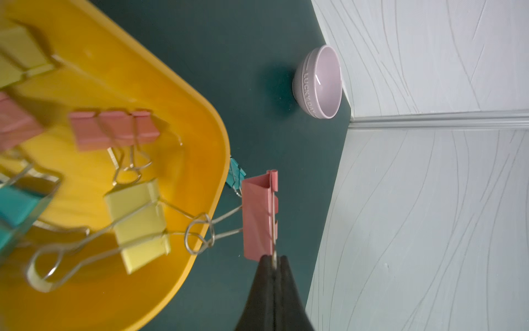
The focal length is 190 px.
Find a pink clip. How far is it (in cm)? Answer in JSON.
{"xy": [258, 218], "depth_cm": 9.6}
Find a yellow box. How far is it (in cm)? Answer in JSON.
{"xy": [200, 172], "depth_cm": 19.3}
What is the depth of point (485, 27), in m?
0.330
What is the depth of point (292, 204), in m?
0.394
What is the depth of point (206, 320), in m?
0.246
